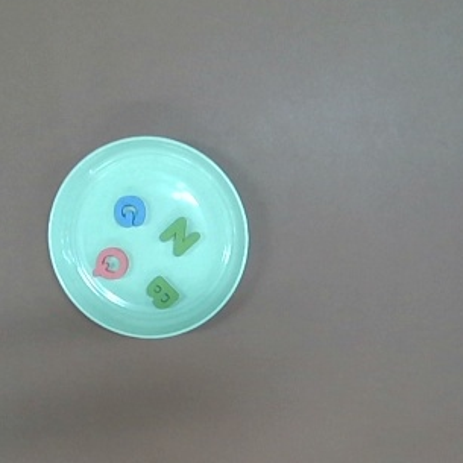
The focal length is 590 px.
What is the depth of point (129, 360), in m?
0.63
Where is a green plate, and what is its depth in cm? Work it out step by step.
Pixel: (148, 225)
Endpoints: (148, 137), (148, 337)
Size in the image = 337 - 137 = 200 px
Real size ≈ 19.8 cm
Depth = focal length · real size / size in the image = 590 · 19.8 / 200 = 58.4 cm
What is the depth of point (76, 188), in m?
0.58
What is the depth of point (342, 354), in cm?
62.3
